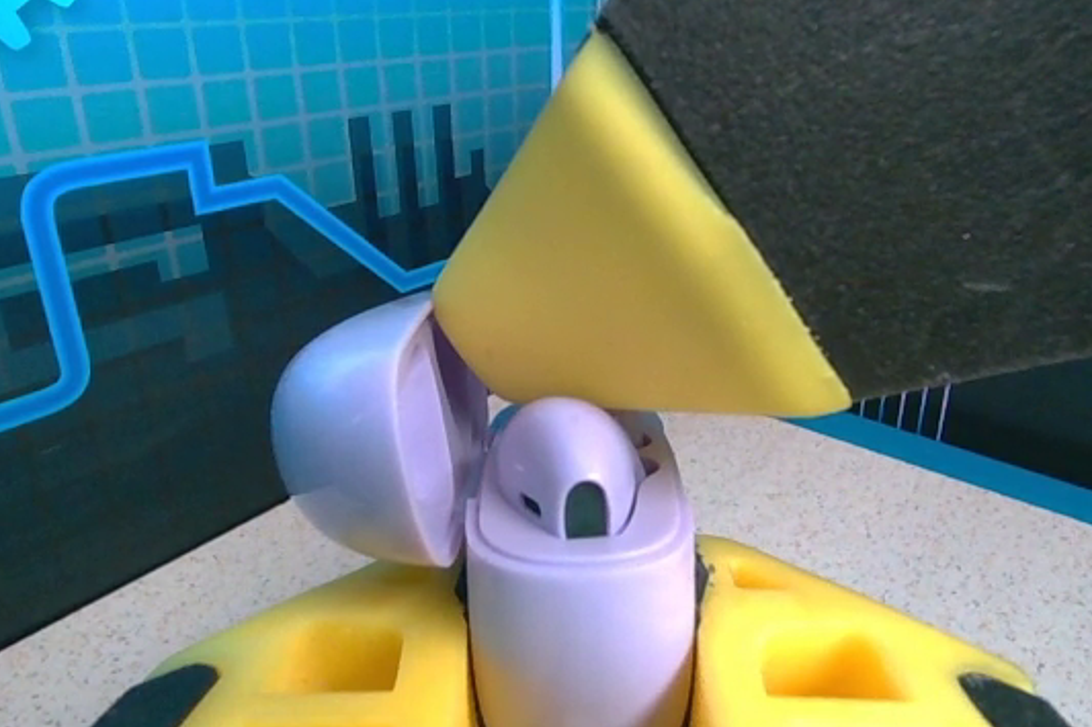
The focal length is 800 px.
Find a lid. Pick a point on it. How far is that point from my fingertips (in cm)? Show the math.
Where the fingertips would meet: at (584, 584), depth ~ 9.3 cm
Lid: at (380, 410), depth ~ 7.1 cm
Ahead = object depth - fingertip depth = 7.1 - 9.3 = -2.2 cm
Right of the fingertips ~ -1.8 cm
Down from the fingertips ~ -2.4 cm
Distance = sqrt(ahead**2 + right**2 + down**2) = sqrt((-2.2)**2 + (-1.8)**2 + (-2.4)**2) = 3.7 cm
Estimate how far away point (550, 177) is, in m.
0.063
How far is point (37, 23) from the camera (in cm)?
45.4
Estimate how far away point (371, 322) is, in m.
0.079
